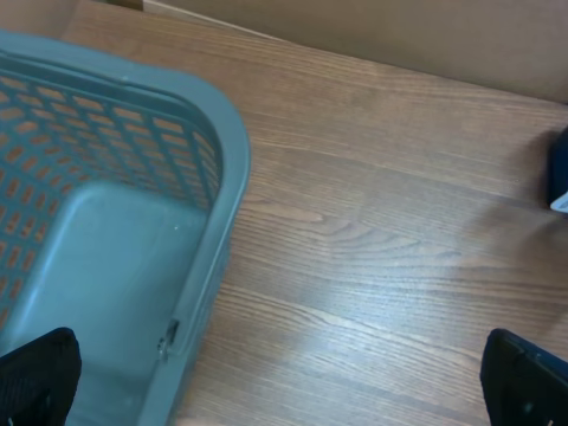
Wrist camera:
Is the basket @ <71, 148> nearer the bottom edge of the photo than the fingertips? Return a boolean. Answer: false
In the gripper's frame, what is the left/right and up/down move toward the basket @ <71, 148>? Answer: left: 22.3 cm / down: 4.8 cm
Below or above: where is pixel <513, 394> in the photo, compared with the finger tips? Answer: below
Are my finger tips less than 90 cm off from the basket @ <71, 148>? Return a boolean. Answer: true
